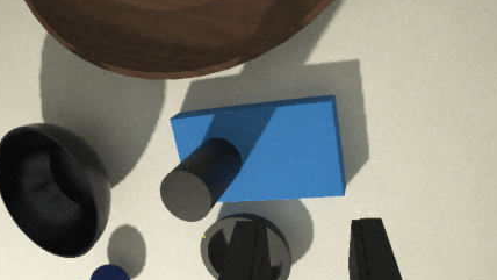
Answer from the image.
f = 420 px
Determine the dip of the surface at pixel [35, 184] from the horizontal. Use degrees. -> 54
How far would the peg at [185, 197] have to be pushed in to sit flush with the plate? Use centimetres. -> 4.0
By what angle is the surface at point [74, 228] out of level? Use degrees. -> 58
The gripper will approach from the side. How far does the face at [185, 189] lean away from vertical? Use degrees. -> 90
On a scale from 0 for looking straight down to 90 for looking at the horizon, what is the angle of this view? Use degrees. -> 26
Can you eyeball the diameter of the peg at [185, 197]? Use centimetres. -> 2.3
